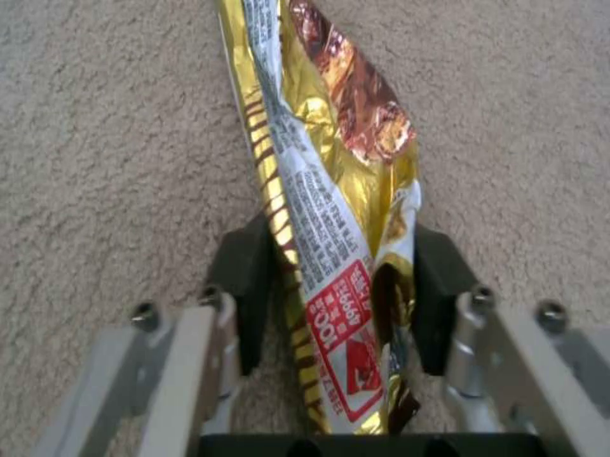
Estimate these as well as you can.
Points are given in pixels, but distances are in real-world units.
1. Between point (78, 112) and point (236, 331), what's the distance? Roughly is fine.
109 millimetres
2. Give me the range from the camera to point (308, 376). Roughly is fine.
99 millimetres
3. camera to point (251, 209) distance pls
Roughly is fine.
129 millimetres
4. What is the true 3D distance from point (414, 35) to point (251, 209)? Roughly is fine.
120 millimetres
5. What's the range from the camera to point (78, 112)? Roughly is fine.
130 millimetres
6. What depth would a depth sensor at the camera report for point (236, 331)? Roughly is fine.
81 millimetres
